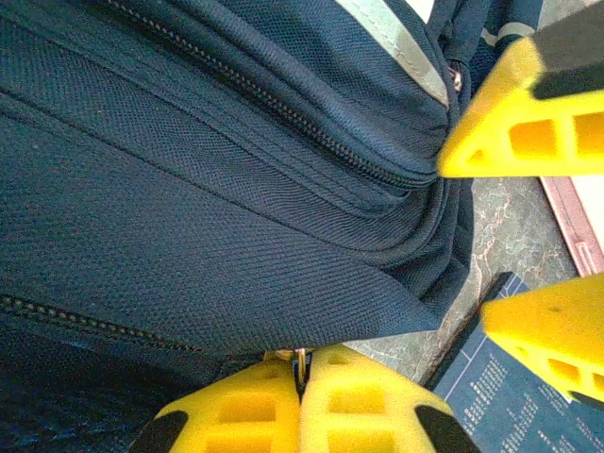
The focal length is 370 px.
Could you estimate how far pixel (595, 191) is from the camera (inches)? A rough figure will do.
around 11 inches
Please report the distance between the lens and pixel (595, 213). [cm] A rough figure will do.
around 27 centimeters
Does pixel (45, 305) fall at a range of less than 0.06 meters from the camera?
no
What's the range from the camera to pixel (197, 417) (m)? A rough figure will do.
around 0.06 meters
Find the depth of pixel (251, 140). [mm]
around 114 millimeters
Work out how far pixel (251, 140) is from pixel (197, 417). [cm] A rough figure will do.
around 8 centimeters
